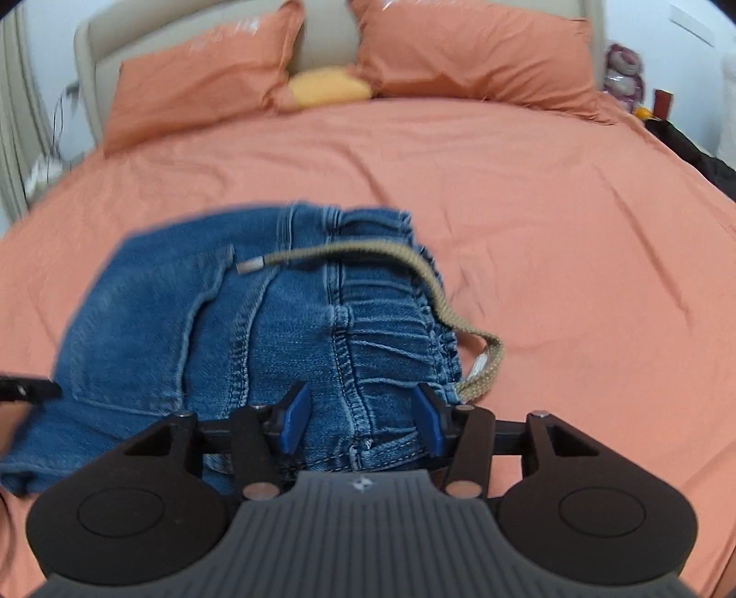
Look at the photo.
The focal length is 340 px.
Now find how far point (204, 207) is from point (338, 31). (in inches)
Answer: 31.3
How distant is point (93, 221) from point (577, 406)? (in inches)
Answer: 29.3
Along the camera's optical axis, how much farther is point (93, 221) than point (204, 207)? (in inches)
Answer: 2.4
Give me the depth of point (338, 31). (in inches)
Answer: 29.9
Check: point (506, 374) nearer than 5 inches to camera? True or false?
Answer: False
